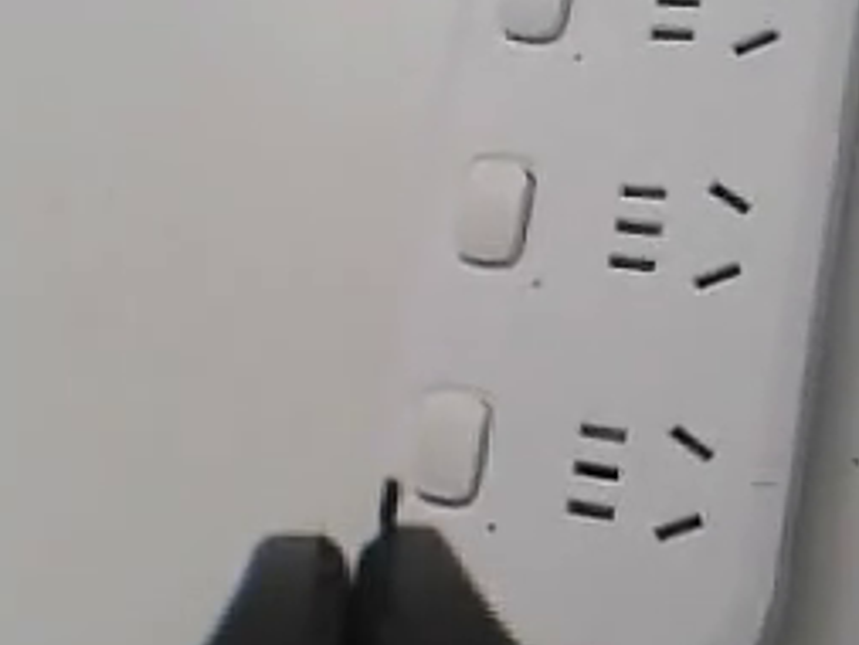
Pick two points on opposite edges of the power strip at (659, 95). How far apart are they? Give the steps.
Actual size: about 7.0 cm
Edges: (453, 64), (849, 125)
Size in the image = sqrt((849 - 453)^2 + (125 - 64)^2) = 401 px
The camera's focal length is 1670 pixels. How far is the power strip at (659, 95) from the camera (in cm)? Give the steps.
Depth = focal length * actual size / size in the image = 1670 * 7.0 / 401 = 29.2 cm
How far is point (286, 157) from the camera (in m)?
0.343
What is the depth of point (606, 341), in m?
0.281
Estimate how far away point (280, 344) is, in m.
0.331
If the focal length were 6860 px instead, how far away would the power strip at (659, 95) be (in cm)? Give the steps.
Depth = focal length * actual size / size in the image = 6860 * 7.0 / 401 = 119.8 cm
